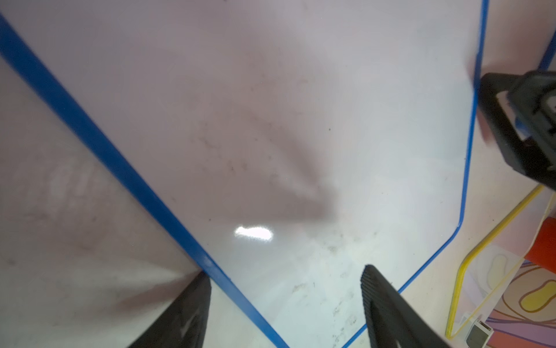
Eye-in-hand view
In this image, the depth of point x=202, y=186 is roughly 8 centimeters.
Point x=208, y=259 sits 9 centimeters from the camera.
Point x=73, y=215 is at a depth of 7 centimeters.
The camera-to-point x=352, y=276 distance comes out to 15 centimeters.
